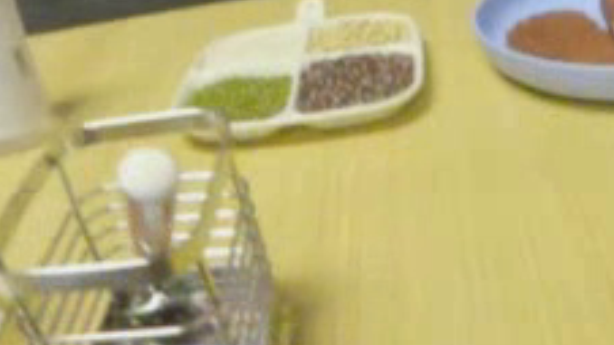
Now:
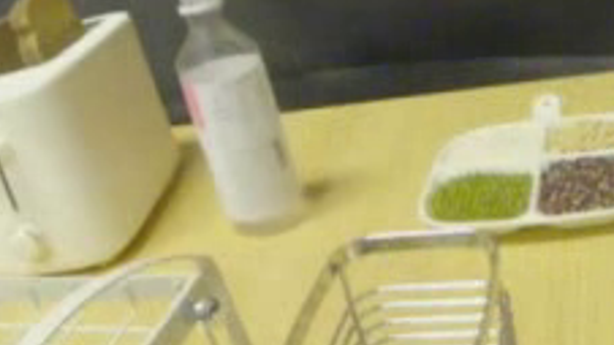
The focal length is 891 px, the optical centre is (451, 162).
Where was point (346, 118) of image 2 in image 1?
[103, 34]
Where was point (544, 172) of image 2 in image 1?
[304, 72]
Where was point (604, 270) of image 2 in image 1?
[368, 169]
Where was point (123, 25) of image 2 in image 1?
out of view
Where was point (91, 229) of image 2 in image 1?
out of view
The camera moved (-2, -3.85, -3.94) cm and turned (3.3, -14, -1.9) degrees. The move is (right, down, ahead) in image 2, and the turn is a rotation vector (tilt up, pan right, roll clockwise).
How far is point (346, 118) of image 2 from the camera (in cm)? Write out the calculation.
Same point in image 1: (103, 34)
Lens distortion: too large to triangulate
Estimated depth ≈ 78.0 cm
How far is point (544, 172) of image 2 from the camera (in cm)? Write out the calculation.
Same point in image 1: (304, 72)
Lens distortion: too large to triangulate
Estimated depth ≈ 58.9 cm
